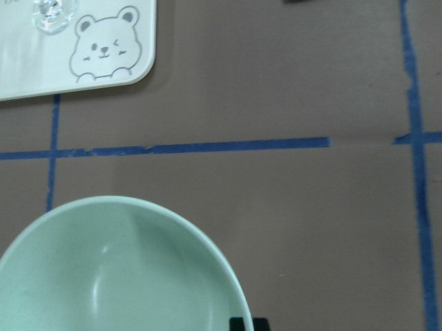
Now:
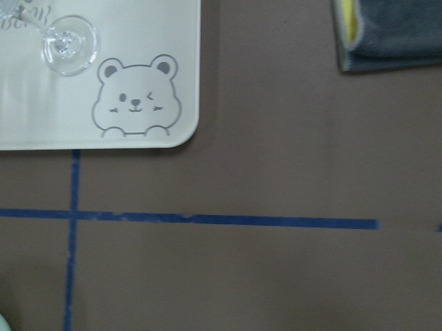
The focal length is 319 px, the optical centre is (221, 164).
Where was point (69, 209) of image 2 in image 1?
[50, 149]
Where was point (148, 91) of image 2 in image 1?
[114, 39]
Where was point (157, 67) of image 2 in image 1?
[123, 18]
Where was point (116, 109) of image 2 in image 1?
[88, 58]
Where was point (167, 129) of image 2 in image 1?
[129, 70]
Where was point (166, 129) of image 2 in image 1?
[129, 70]
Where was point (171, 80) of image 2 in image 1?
[134, 27]
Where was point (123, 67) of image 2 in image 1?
[95, 21]
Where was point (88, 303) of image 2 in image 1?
hidden
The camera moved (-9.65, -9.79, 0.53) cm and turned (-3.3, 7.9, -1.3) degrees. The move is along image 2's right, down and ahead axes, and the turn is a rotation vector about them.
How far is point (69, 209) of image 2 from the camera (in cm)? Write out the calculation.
Match in image 1: (50, 149)
Lens distortion: small
Corrected for the turn = (50, 149) rotated by (3.3, -7.9, 1.3) degrees = (-12, 123)
Disparity in y = 123 - 209 = -86 px
Pixels from centre = 123 - 164 = -41 px
Depth = (focal length * move down - pixels from centre * move ahead) / disparity = (319 * (-9.79) - (-41) * 0.53) / (-86) = (-3123.01 - (-21.73)) / (-86) = -3101.28 / (-86) = 36.1 cm
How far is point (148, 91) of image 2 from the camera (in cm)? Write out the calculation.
Match in image 1: (114, 39)
Lens distortion: small
Corrected for the turn = (114, 39) rotated by (3.3, -7.9, 1.3) degrees = (62, 6)
Disparity in x = 62 - 148 = -86 px
Pixels from centre = 62 - 221 = -159 px
Depth = (focal length * move right - pixels from centre * move ahead) / disparity = (319 * (-9.65) - (-159) * 0.53) / (-86) = (-3078.35 - (-84.27)) / (-86) = -2994.08 / (-86) = 34.8 cm
